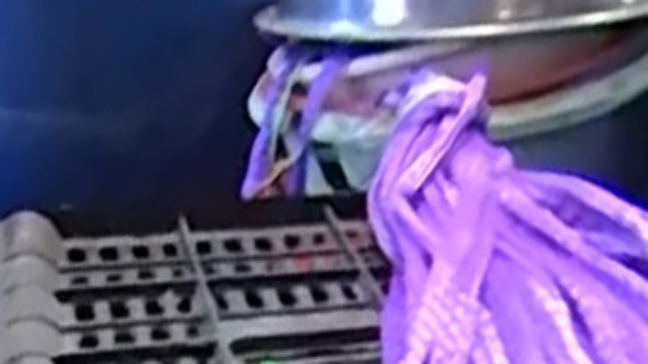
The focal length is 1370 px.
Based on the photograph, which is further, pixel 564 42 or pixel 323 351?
pixel 564 42

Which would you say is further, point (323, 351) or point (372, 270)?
point (372, 270)

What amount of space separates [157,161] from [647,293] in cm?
78.2

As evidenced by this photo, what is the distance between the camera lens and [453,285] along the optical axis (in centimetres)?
61.3

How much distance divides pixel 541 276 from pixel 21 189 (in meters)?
0.876

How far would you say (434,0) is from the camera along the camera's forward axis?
126.6 cm

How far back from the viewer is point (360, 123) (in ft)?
3.883

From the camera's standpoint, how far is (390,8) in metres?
1.254

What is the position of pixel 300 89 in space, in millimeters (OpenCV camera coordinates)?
(-22, -85, 1267)

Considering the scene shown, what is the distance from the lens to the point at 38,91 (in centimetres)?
140.4

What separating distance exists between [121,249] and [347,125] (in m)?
0.445

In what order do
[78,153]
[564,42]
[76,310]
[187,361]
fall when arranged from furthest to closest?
[78,153], [564,42], [76,310], [187,361]

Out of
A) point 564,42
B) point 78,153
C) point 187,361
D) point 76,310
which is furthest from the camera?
point 78,153

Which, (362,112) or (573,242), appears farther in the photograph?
(362,112)

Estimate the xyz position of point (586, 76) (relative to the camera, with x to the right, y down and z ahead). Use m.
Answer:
(0.214, -0.086, 1.108)

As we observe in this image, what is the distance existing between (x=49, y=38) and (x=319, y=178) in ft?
1.238

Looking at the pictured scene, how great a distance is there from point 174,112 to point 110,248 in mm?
594

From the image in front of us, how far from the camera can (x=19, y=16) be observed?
56.50 inches

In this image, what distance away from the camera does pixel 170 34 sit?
1.375m

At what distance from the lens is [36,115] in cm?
139.6

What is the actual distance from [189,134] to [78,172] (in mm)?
120

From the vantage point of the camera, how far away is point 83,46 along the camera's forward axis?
1.411m

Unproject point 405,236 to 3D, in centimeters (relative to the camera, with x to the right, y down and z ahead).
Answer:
(4.2, 2.8, 69.6)
